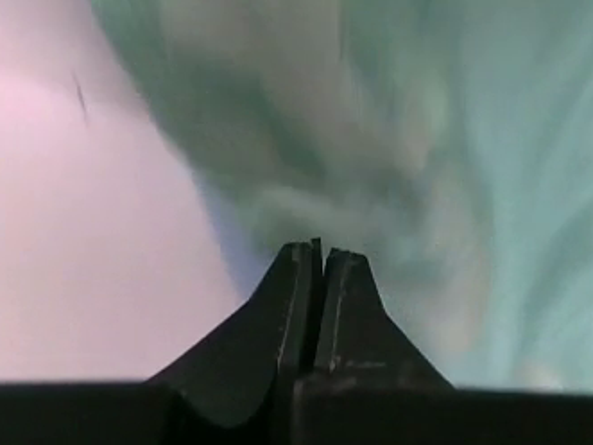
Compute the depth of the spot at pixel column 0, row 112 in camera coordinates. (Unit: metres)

0.133 m

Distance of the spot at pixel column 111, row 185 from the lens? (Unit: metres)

0.148 m

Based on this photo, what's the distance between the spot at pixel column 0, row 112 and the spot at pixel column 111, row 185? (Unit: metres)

0.026 m

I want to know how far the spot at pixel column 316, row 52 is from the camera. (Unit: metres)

0.138 m

